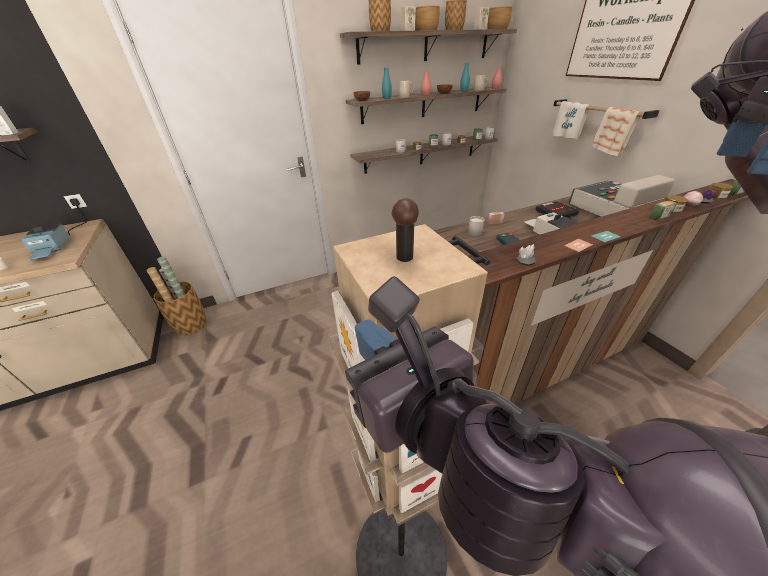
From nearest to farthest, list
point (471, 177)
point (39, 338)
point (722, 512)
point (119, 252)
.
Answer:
1. point (722, 512)
2. point (39, 338)
3. point (119, 252)
4. point (471, 177)

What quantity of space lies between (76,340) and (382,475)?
2137 millimetres

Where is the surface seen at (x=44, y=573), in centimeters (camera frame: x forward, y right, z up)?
(130.5, -141.5, -119.0)

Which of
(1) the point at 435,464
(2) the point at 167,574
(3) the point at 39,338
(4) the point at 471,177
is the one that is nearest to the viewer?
(1) the point at 435,464

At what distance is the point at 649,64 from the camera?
68.94 inches

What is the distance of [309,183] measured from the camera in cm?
247.7

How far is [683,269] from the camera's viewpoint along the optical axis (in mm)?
1793

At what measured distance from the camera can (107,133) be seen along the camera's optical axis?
5.983 feet

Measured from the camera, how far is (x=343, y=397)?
1.927 m

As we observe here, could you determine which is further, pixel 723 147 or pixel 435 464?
pixel 723 147

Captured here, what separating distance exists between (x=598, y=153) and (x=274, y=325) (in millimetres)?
2641

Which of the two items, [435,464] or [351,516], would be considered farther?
[351,516]

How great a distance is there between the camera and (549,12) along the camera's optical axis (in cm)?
217.7

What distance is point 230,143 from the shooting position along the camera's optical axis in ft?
6.934

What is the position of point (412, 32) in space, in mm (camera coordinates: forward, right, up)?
(2019, 184, 1648)

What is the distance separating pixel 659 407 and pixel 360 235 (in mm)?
2431

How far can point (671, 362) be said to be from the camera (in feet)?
6.765

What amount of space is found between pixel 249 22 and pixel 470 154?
196.5 centimetres

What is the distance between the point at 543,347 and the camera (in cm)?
157.1

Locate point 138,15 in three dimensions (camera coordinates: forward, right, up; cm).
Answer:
(163.9, -128.5, 142.7)

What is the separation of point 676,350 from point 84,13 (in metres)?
3.844

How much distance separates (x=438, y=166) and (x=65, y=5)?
8.075ft

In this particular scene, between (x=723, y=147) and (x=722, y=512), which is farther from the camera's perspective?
(x=723, y=147)
